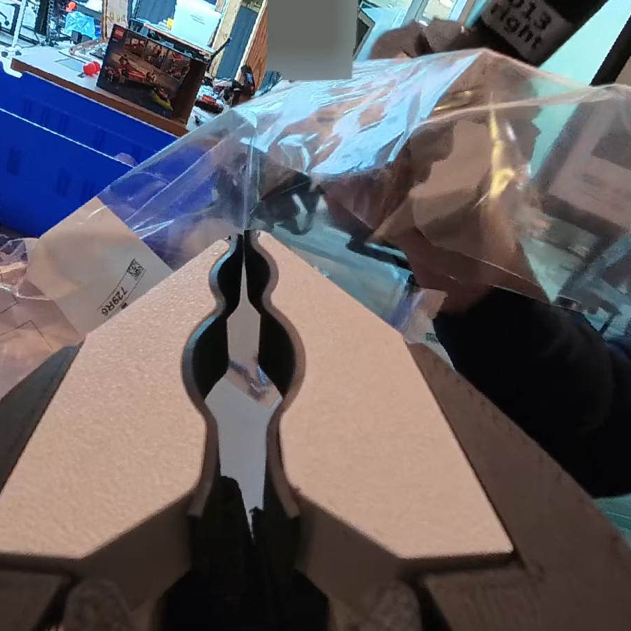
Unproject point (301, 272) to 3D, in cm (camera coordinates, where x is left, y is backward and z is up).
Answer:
(0.4, -11.4, 0.9)

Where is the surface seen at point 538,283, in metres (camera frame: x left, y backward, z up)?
(-0.073, -0.202, 0.012)

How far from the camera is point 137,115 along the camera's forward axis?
1.558 meters

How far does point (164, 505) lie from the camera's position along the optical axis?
0.222ft

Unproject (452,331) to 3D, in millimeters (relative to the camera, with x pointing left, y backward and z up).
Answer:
(-85, -385, -9)

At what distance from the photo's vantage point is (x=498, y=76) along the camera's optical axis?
6.31 inches

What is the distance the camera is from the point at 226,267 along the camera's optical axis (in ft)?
0.385

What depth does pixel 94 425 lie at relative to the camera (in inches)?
3.02

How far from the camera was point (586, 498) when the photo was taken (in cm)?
7.5

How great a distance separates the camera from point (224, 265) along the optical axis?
116 mm

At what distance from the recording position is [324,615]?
26.7 centimetres

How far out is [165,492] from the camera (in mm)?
69
